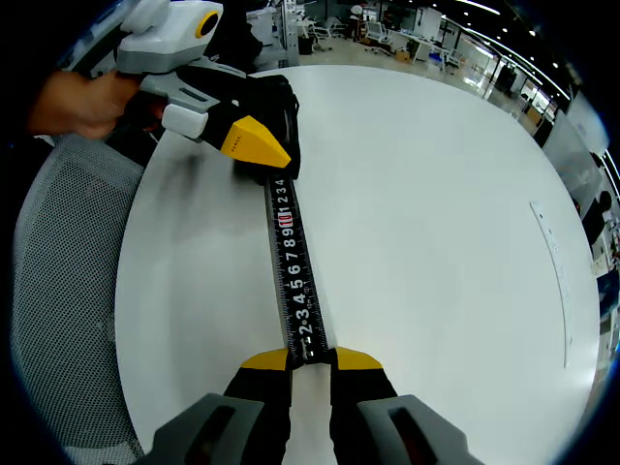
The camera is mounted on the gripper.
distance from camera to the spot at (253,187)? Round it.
About 17 centimetres.

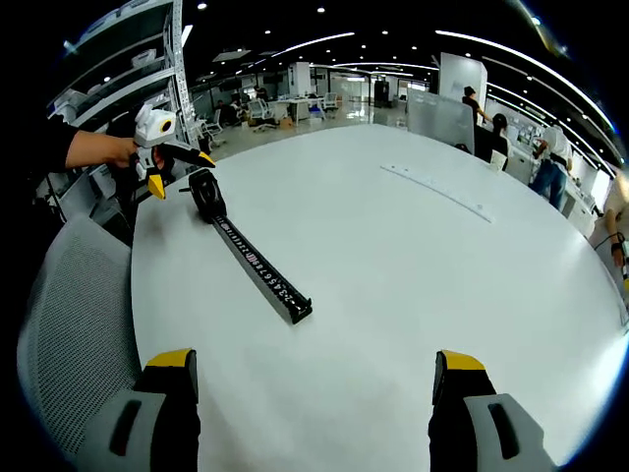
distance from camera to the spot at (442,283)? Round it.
About 20 centimetres.

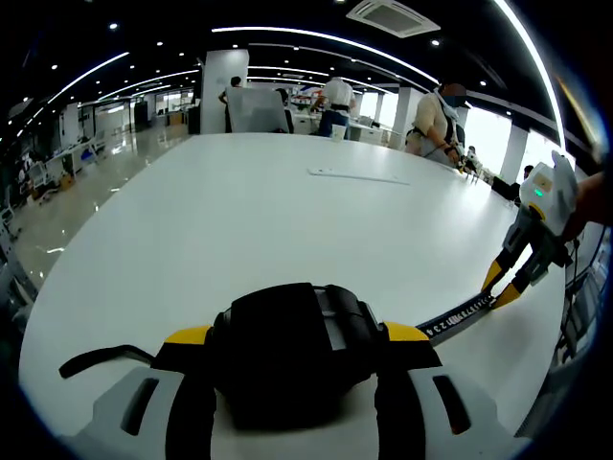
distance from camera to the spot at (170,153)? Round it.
About 55 centimetres.

